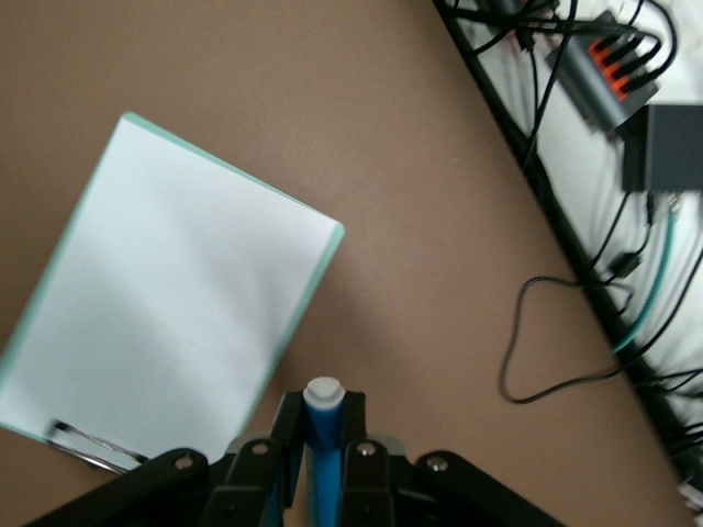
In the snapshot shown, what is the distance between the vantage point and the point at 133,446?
15.70 inches

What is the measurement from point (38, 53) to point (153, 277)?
214 millimetres

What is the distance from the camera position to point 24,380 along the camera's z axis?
0.38 meters

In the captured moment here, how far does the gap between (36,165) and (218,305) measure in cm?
20.0

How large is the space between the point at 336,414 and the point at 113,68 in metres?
0.38

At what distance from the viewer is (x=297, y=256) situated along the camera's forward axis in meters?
0.40

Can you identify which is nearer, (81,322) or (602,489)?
(81,322)

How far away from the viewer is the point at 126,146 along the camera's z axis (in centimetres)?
37.5

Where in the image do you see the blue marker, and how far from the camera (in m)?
(324,438), 0.151 m

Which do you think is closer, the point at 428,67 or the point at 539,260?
the point at 428,67

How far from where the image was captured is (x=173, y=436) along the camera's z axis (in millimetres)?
402

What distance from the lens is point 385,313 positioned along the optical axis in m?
0.41

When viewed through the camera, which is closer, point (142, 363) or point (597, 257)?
point (142, 363)

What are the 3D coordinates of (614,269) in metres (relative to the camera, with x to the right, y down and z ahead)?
(0.268, 0.004, 0.434)

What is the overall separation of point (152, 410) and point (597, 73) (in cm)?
52.0

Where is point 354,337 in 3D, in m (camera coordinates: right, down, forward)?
(0.000, 0.070, 0.414)

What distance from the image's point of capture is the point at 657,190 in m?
0.41

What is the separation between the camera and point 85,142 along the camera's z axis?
0.37 metres
